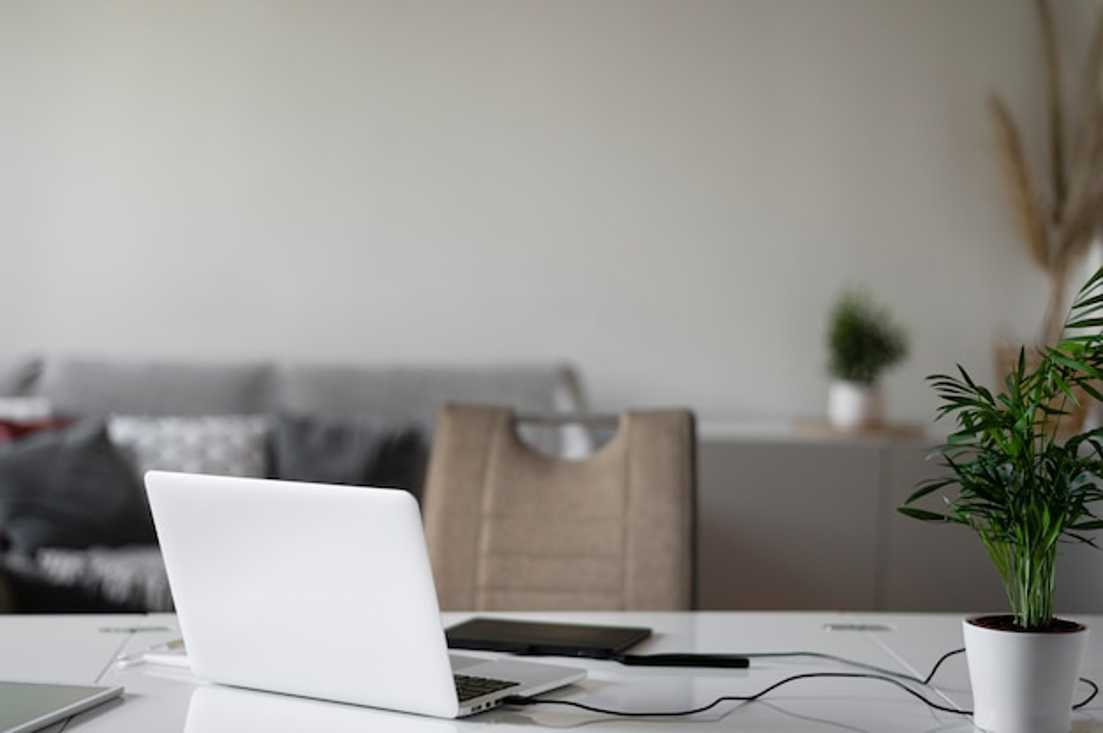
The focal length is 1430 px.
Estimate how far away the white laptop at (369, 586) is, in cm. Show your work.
Edges: (181, 635), (584, 671)
Real span ~ 36.7 cm
Span in pixels = sqrt((584 - 181)**2 + (671 - 635)**2) = 405 px
Distance = focal length * real span / span in pixels = 1430 * 36.7 / 405 = 129.6 cm
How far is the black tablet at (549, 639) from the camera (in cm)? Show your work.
Edges: (445, 630), (643, 643)
Real span ~ 22.5 cm
Span in pixels = sqrt((643 - 445)**2 + (643 - 630)**2) = 198 px
Distance = focal length * real span / span in pixels = 1430 * 22.5 / 198 = 162.5 cm
